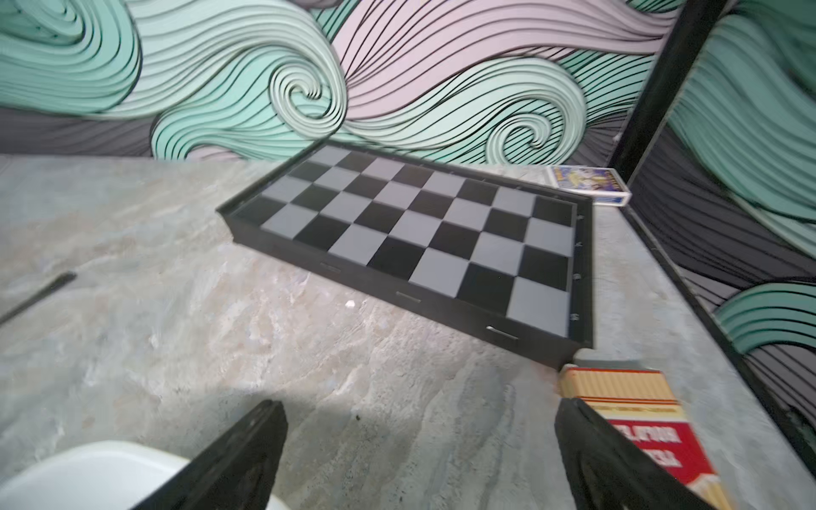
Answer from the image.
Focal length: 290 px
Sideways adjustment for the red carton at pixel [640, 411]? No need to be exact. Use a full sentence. Laterally, the red carton at pixel [640, 411] lies away from the gripper tips by 14 cm right.
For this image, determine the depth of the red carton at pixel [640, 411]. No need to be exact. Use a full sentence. Measured from the camera, the red carton at pixel [640, 411] is 18 cm away.
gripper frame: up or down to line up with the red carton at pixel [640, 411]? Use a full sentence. For pointing at the red carton at pixel [640, 411], the required vertical shift in the gripper frame is down.
